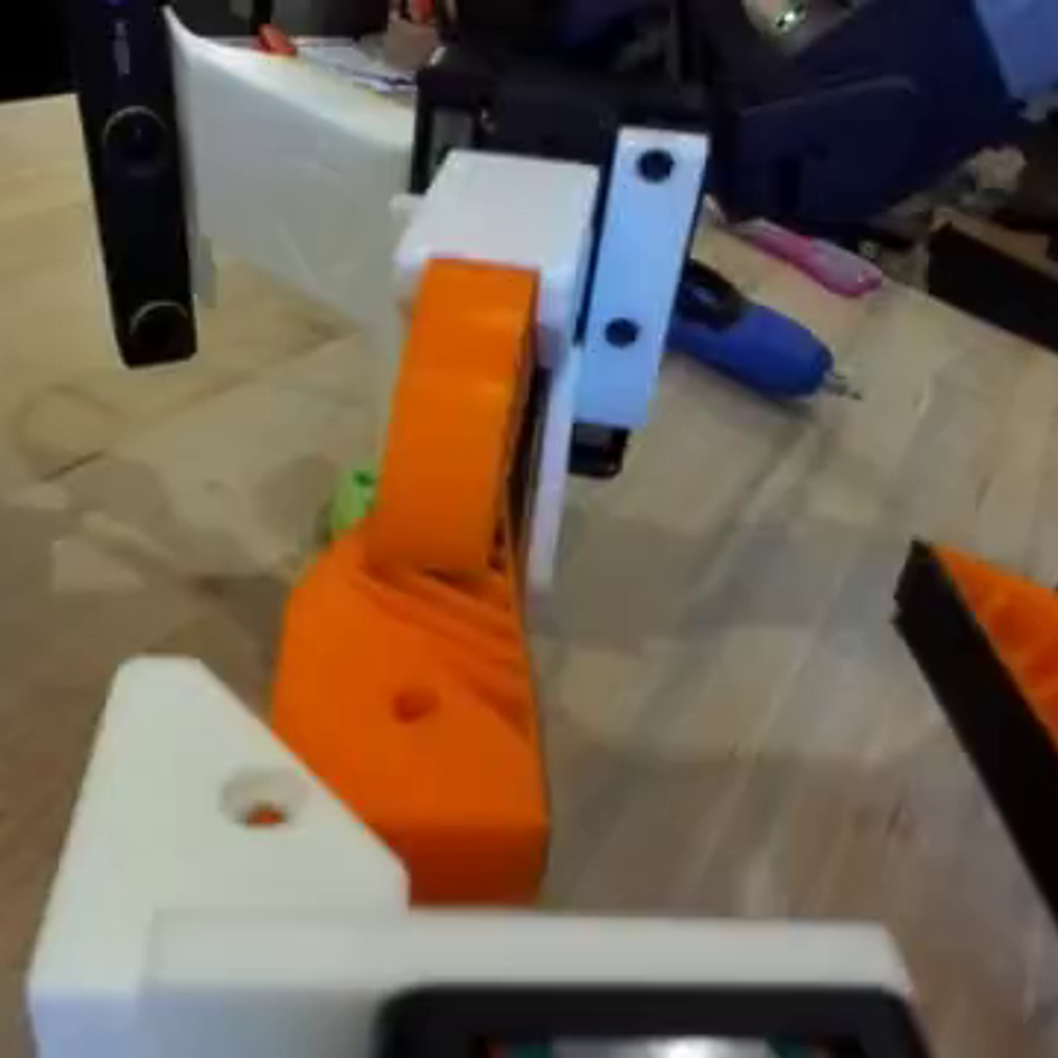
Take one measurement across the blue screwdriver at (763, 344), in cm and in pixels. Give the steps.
Actual size ≈ 4.6 cm
Endpoints: (742, 384), (779, 314)
Size in pixels = √((779 − 742)² + (384 − 314)²) = 79 px
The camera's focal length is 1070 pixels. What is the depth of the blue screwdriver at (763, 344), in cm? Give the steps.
Distance = focal length × actual size / size in pixels = 1070 × 4.6 / 79 = 62.3 cm
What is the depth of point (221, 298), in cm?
57.1
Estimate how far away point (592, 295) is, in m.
0.242
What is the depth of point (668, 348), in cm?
68.5
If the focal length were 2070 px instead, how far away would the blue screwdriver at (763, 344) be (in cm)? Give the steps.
Distance = focal length × actual size / size in pixels = 2070 × 4.6 / 79 = 120.5 cm
